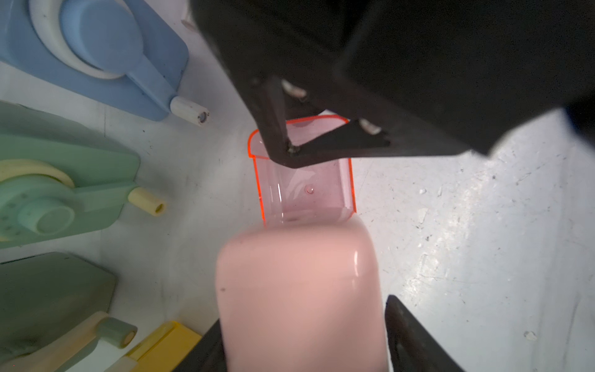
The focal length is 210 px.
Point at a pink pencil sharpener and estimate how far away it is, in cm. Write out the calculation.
Pixel: (299, 296)
Edge pixels: (217, 259), (373, 247)
Size in pixels = √((373 − 217)² + (259 − 247)²) = 156 px
Physical size ≈ 4.5 cm
Distance from the camera = focal length × physical size ÷ size in pixels = 210 × 4.5 ÷ 156 = 6.1 cm
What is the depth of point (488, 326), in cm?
12.7
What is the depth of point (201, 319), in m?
0.141
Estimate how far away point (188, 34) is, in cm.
14.1
